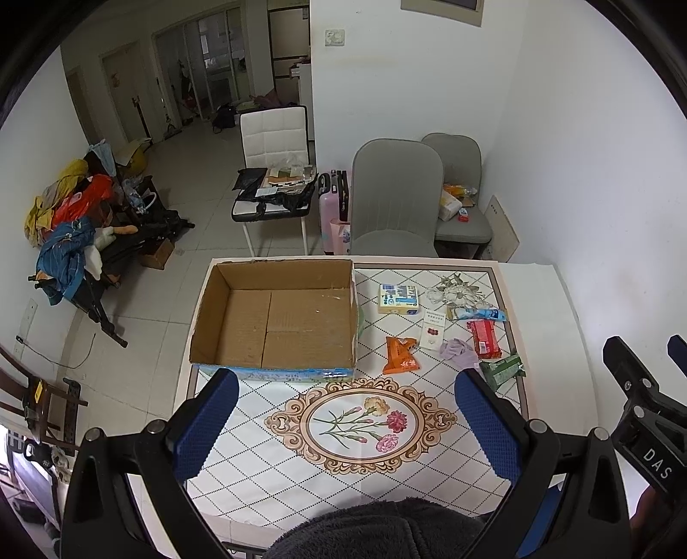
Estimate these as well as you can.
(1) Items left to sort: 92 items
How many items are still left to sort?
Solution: 92 items
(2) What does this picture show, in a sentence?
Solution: It shows an open, empty cardboard box beside a group of small packaged items on a patterned table, with two blue-padded grippers in front.
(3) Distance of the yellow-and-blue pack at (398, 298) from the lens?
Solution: 60.8 cm
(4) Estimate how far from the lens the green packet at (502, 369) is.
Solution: 51.4 cm
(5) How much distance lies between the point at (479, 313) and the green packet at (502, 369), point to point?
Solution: 15.8 cm
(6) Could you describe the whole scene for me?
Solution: A table with a lattice-and-flower patterned cover stands in a white-walled room, holding an open cardboard box and a scatter of small packets and other items. Chairs stand behind the table, and a pile of clothes and bags sits off to the left. Dark gripper arms with blue pads reach in from the bottom of the view.
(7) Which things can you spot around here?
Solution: Cardboard box, colourful packets, purple cloth, chairs, pink suitcase, pile of clothes, grippers
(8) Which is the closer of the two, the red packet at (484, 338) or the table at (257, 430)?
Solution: the table
